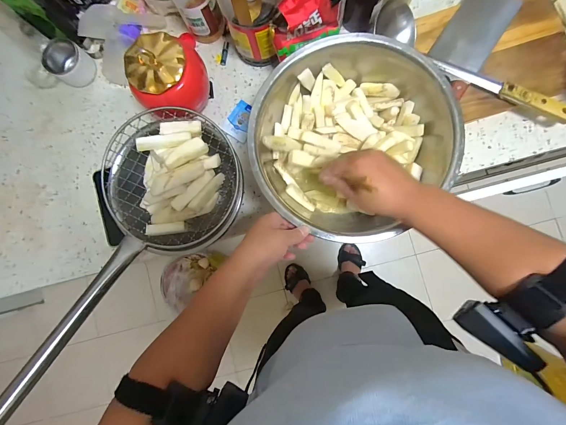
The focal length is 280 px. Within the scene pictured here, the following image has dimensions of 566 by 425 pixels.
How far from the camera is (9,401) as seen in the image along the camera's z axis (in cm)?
33.5

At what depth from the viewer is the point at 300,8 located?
1.256 feet

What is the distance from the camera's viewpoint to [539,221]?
1.33 metres

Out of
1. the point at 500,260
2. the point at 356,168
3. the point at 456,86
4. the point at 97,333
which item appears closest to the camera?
the point at 500,260

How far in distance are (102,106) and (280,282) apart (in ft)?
3.11

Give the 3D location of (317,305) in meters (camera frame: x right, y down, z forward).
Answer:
(0.142, 0.389, 1.177)

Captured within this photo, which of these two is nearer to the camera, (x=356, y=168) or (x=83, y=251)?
(x=356, y=168)

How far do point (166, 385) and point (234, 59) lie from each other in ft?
1.74

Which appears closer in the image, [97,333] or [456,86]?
[456,86]

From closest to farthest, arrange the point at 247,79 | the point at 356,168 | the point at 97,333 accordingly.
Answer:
the point at 356,168 → the point at 247,79 → the point at 97,333

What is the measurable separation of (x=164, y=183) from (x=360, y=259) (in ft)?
3.27

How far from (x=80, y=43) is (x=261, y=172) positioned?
0.48m

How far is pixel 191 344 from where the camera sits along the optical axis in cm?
28.6

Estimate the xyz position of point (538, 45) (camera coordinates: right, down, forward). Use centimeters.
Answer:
(44.2, -28.8, 48.8)

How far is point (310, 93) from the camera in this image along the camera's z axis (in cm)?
45.9

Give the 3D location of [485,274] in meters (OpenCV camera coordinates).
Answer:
(0.196, 0.060, 0.273)

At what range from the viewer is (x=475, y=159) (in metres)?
0.50

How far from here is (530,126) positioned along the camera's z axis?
1.619 ft

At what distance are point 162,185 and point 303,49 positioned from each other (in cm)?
28.1

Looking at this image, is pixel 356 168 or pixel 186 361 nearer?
pixel 186 361

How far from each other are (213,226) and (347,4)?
1.429 feet

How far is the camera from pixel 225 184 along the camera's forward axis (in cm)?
45.7

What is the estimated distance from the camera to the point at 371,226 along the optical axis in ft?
1.60
